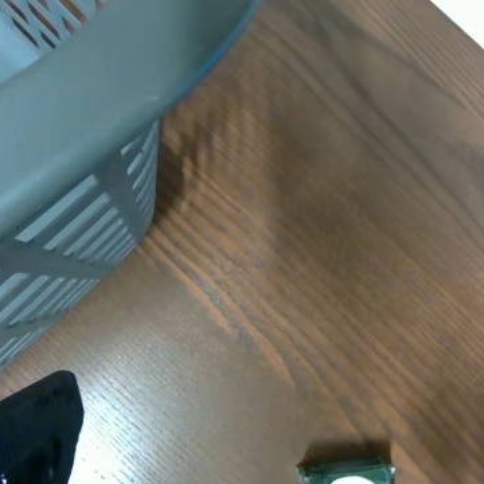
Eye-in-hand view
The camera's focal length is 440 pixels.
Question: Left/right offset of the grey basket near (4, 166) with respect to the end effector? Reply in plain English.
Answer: The side offset from the fingertips to the grey basket works out to 5.1 cm left.

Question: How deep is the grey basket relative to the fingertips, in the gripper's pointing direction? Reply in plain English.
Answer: Only counting the approach direction, the grey basket is forward of the fingertip plane by 0.7 cm.

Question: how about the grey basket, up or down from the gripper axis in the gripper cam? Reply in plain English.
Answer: From the wrist cam's viewpoint, getting the tool on the grey basket means going up.

